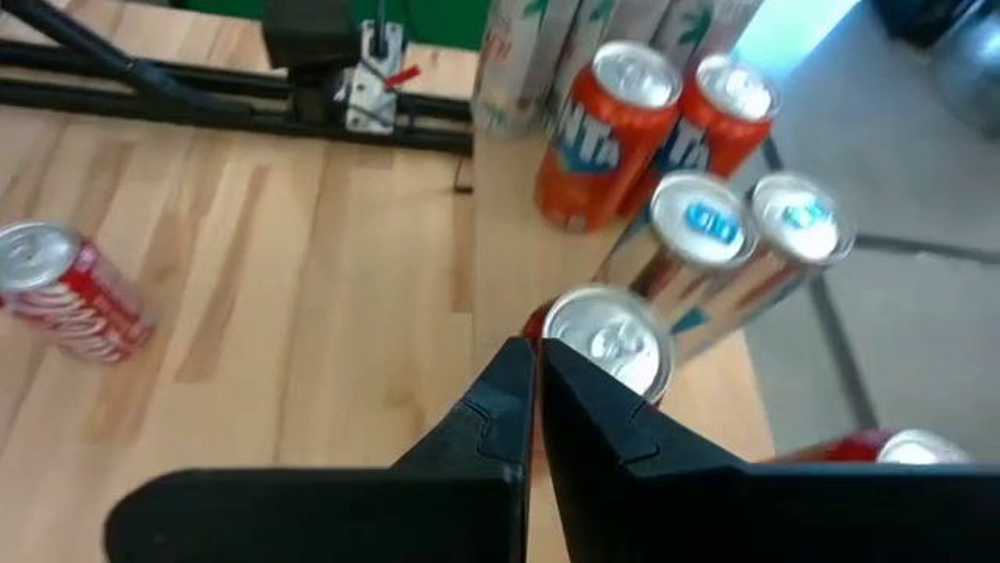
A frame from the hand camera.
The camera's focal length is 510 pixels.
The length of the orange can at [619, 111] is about 0.127 m.
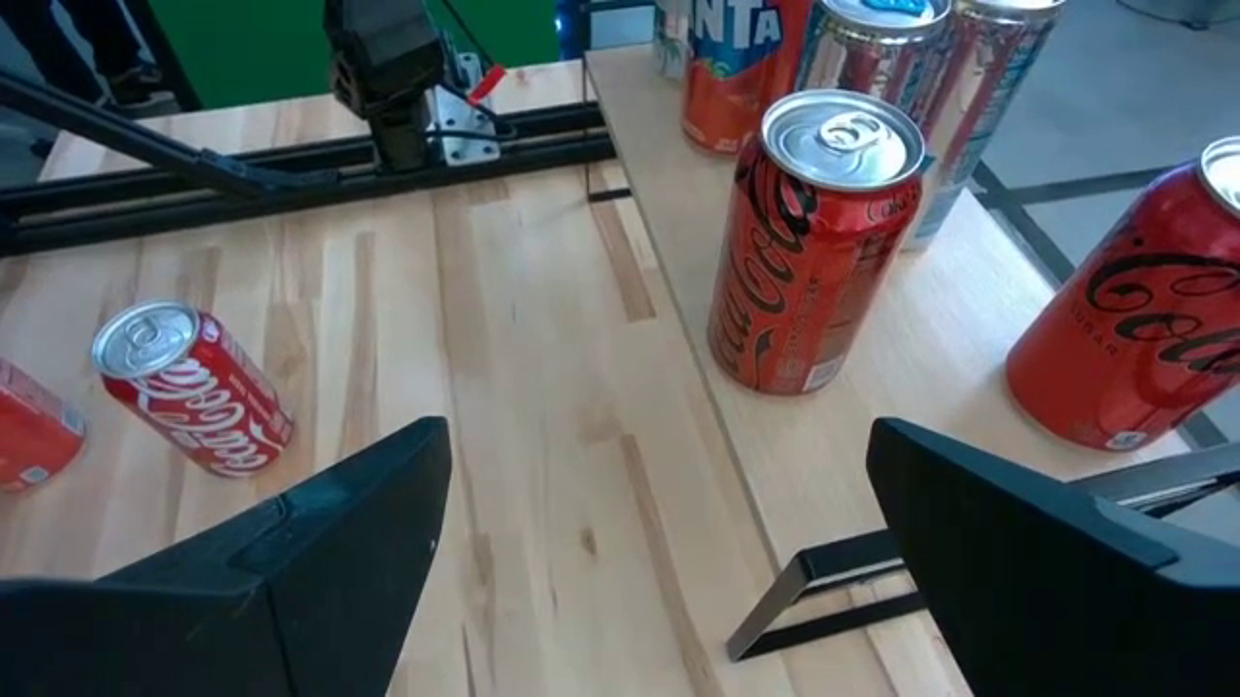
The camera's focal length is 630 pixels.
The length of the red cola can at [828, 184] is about 0.126 m.
